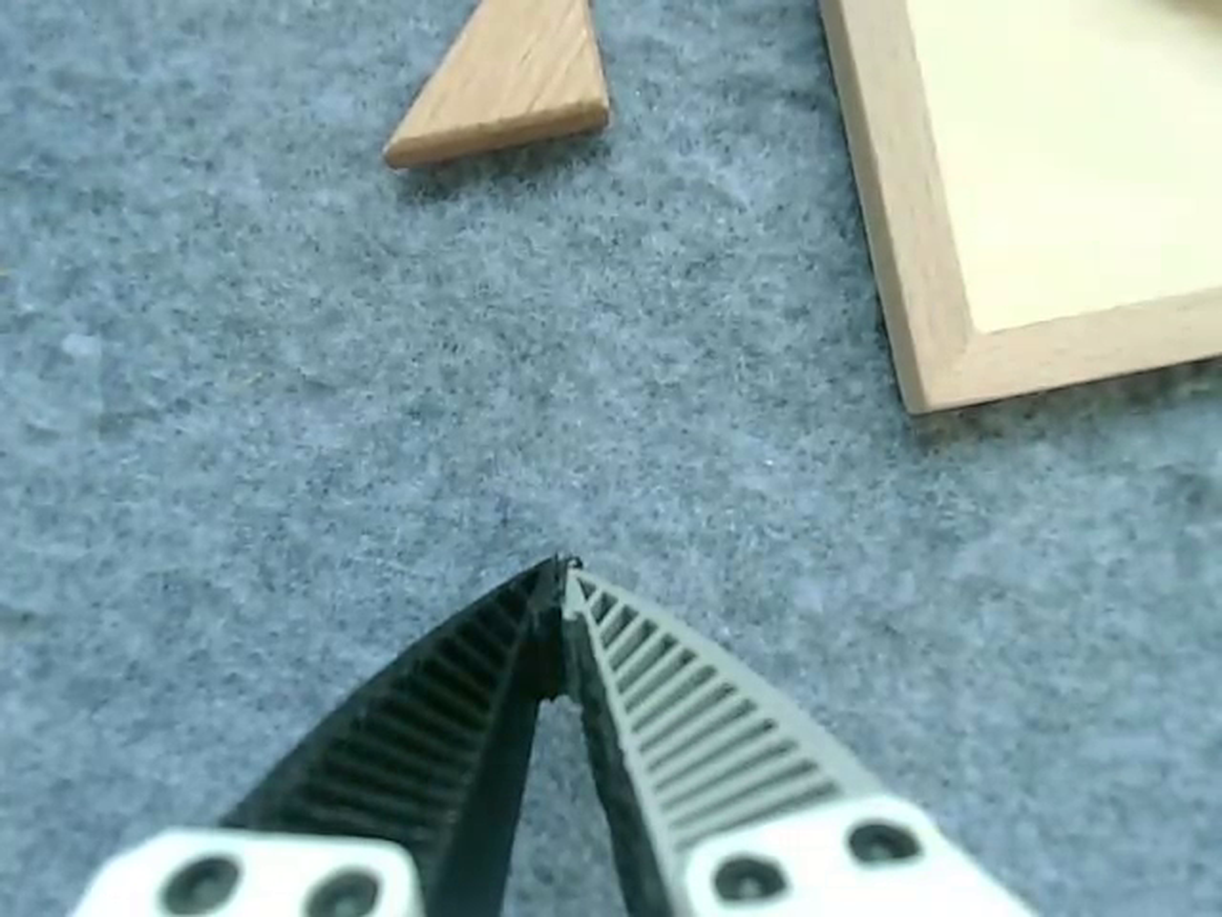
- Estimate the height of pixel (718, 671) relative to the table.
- 3.1 cm
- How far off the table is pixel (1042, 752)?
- 0.0 cm
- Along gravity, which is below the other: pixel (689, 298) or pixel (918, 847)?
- pixel (689, 298)
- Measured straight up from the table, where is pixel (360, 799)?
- 4.9 cm
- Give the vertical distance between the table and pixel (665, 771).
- 4.6 cm
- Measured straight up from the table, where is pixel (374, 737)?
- 4.1 cm
